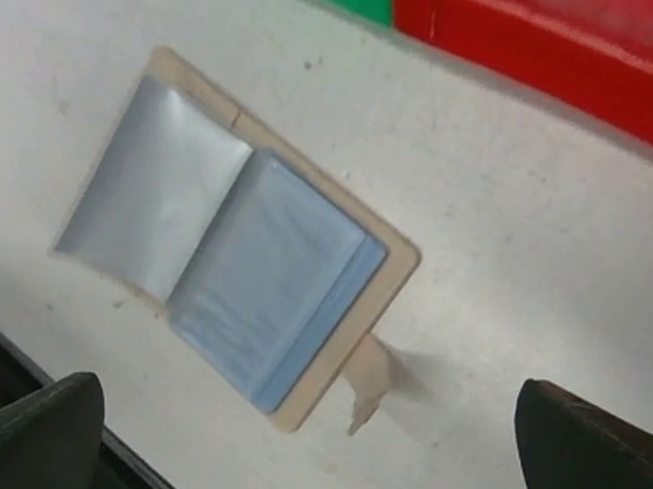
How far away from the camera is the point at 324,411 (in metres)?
0.296

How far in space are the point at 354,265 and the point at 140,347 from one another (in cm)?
12.9

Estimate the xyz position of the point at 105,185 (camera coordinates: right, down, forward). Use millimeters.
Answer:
(-110, -29, 342)

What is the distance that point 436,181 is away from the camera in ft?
0.878

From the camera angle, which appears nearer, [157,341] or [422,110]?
[422,110]

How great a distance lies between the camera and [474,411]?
0.871ft

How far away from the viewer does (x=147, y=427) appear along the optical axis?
0.344 meters

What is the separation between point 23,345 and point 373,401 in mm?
216

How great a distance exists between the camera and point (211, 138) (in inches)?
12.32

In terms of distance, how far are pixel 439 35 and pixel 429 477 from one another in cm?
17.0

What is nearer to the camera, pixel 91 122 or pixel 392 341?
pixel 392 341

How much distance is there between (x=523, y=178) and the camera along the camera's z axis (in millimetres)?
253

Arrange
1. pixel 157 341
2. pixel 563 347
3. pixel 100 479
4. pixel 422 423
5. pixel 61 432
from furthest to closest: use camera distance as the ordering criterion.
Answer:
pixel 100 479
pixel 157 341
pixel 422 423
pixel 563 347
pixel 61 432

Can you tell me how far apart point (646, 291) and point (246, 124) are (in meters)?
0.175

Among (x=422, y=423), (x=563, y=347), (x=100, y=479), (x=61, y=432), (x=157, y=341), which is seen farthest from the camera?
(x=100, y=479)

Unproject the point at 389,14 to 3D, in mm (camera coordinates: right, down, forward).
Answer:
(21, -76, 236)

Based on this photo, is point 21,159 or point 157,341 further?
point 21,159

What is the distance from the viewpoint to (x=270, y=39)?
29.7 cm

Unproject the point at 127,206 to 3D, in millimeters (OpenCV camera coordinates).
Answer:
(-97, -18, 337)

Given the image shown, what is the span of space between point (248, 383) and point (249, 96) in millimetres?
128

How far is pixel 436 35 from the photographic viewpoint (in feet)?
0.752

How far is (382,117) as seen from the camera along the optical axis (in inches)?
10.87

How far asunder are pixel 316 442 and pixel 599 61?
191 millimetres
